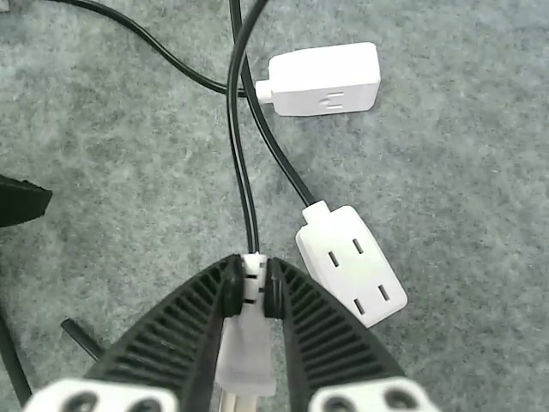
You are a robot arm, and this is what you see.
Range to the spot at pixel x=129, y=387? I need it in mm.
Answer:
76 millimeters
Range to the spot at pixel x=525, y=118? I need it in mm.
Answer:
206 millimeters
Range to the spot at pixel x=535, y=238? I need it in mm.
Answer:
190 millimeters
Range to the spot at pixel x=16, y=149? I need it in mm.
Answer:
189 millimeters
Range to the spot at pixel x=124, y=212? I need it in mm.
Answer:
184 millimeters
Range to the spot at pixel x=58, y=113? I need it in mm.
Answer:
194 millimeters
